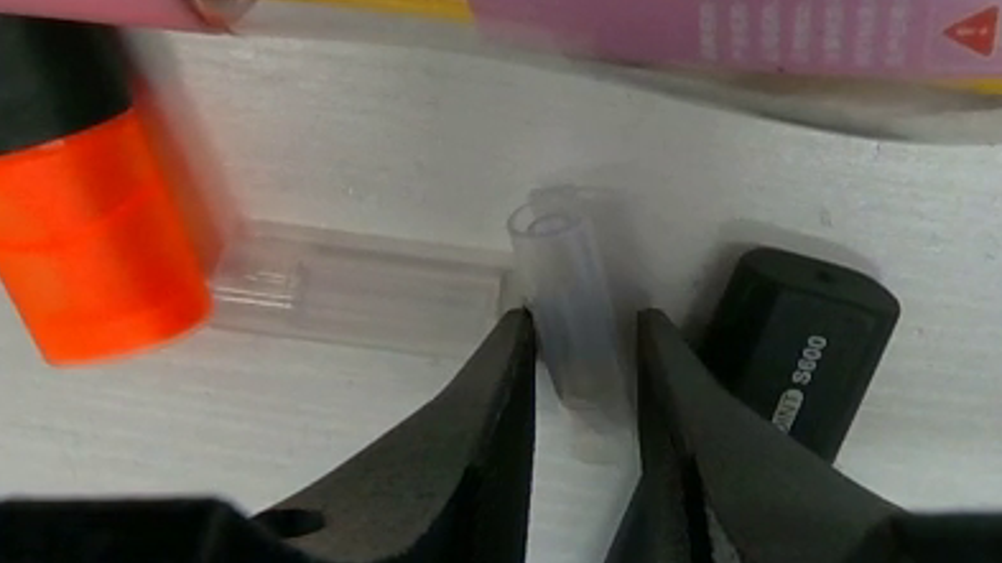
Operator: How far does the cap at pixel (80, 228) sit from the blue highlighter at pixel (799, 329)?
[A] 166 mm
[B] 288 mm
[C] 95 mm
[D] 501 mm
Robot: C
Operator: Does the cap at pixel (80, 228) measure less than 10 mm from side to side?
[A] No
[B] Yes
Robot: A
